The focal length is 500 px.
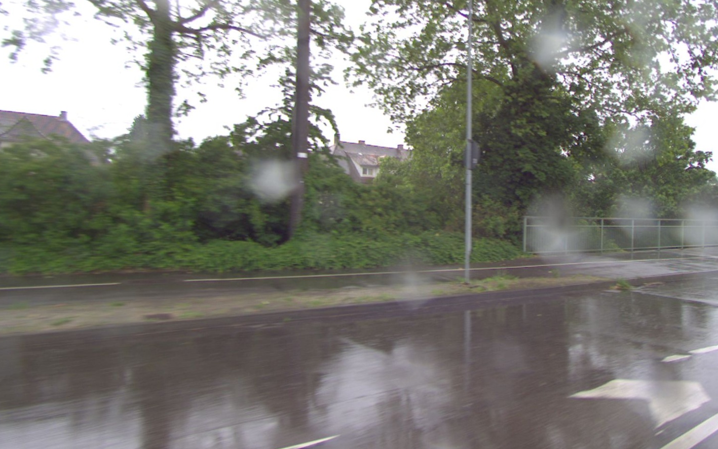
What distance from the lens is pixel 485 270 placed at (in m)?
12.5

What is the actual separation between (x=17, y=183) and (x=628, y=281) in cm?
1342

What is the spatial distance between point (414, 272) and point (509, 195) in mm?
5682

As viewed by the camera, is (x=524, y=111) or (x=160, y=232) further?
(x=524, y=111)

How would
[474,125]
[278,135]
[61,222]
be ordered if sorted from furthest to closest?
[474,125], [278,135], [61,222]

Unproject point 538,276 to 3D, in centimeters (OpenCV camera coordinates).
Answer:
(425, 118, 1157)

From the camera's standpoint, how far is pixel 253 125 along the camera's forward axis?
656 inches

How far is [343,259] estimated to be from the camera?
1314 centimetres

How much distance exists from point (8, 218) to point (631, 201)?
36.4 m

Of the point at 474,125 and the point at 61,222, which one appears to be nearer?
the point at 61,222

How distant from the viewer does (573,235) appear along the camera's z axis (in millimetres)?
19108

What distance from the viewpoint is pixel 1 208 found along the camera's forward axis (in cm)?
1148

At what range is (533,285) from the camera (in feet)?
34.0

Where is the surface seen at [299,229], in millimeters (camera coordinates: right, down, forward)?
(-1571, 136, 13644)

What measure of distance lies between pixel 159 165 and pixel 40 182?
7.71 feet

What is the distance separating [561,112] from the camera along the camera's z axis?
55.6 feet

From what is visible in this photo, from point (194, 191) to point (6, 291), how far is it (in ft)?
13.7

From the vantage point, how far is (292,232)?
13703mm

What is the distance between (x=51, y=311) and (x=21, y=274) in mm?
4273

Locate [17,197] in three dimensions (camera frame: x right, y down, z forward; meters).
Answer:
(-6.86, -0.54, 10.80)

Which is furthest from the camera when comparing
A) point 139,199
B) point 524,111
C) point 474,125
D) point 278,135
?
point 474,125

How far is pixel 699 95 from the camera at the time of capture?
553 inches

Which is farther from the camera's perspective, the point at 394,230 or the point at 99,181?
the point at 394,230
